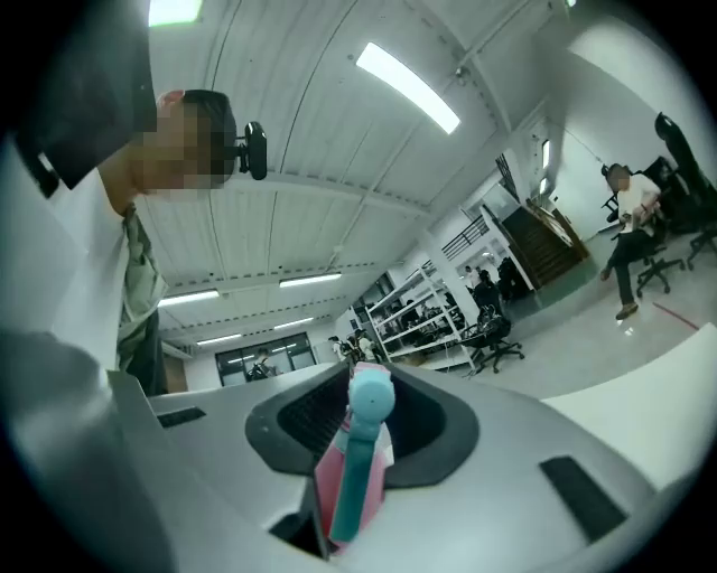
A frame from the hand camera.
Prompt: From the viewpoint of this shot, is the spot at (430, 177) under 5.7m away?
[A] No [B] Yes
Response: [B]

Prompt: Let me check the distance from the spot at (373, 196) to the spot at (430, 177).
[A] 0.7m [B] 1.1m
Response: [B]

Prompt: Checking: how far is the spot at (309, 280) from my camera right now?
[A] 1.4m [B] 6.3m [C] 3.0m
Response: [C]

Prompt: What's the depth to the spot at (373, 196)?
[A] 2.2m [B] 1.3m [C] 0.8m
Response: [A]

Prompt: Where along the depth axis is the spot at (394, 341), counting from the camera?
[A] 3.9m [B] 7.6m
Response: [A]

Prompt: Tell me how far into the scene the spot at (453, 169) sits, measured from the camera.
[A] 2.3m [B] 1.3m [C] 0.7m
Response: [A]

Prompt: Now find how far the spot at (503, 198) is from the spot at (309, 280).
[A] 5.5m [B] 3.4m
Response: [A]

